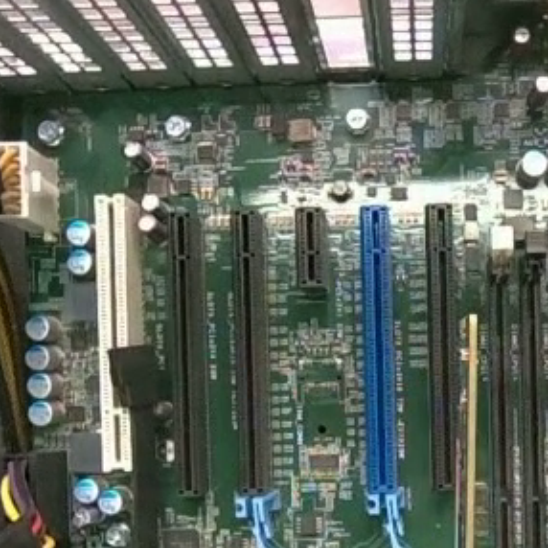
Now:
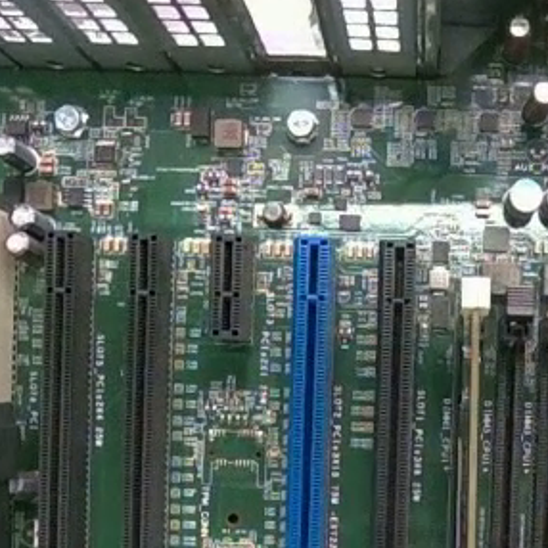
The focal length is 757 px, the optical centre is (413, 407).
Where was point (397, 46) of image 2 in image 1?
[430, 56]
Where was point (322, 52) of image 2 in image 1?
[372, 63]
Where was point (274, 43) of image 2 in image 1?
[337, 58]
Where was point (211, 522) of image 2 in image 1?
[305, 432]
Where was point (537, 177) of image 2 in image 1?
[541, 149]
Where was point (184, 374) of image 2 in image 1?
[277, 319]
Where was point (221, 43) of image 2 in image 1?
[296, 61]
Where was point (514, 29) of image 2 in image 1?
[517, 37]
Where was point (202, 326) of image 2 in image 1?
[289, 280]
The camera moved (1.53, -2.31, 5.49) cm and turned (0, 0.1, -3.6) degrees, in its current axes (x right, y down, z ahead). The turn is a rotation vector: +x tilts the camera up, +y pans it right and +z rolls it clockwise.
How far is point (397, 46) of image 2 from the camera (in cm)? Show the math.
In image 1: (430, 56)
Lens distortion: small
Without the rotation = (430, 56) rotated by (0, -0.1, 3.6) degrees = (451, 58)
Shift in x = 451 − 397 = 54 px
Pixels from centre = 451 − 413 = 38 px
Depth = (focal length × move right − pixels from centre × move ahead) ÷ shift = (757 × 1.53 − 38 × 5.49) ÷ 54 = (1158.21 − 208.62) ÷ 54 = 949.59 ÷ 54 = 17.6 cm
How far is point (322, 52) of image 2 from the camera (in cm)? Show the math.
In image 1: (372, 63)
Lens distortion: small
Without the rotation = (372, 63) rotated by (0, -0.1, 3.6) degrees = (392, 61)
Shift in x = 392 − 322 = 70 px
Pixels from centre = 392 − 413 = -21 px
Depth = (focal length × move right − pixels from centre × move ahead) ÷ shift = (757 × 1.53 − (-21) × 5.49) ÷ 70 = (1158.21 − (-115.29)) ÷ 70 = 1273.5 ÷ 70 = 18.2 cm
